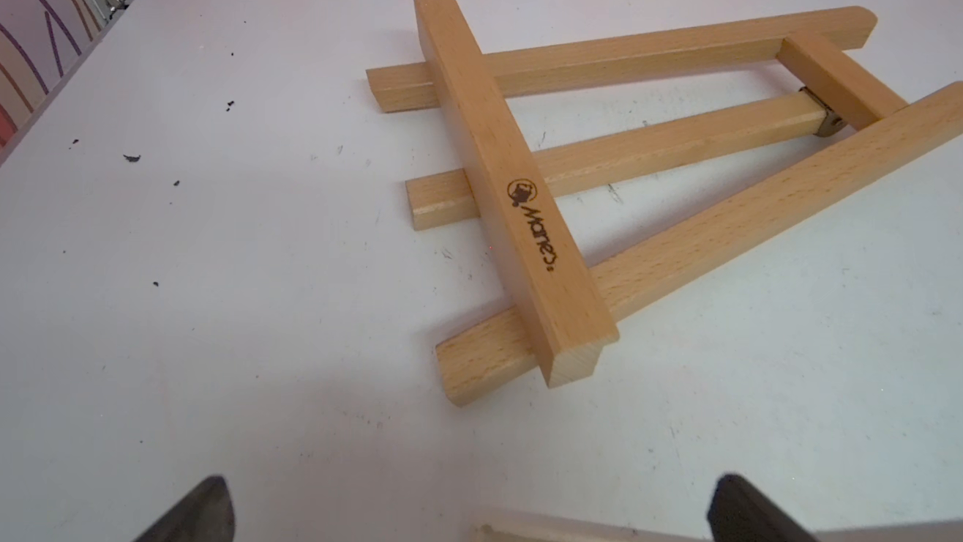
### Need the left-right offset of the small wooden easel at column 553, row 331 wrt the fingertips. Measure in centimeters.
Best guess: 2.4 cm right.

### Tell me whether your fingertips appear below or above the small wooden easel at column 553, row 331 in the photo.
The fingertips appear below the small wooden easel at column 553, row 331 in the photo.

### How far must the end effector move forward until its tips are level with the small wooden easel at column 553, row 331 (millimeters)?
About 52 mm, forward only.

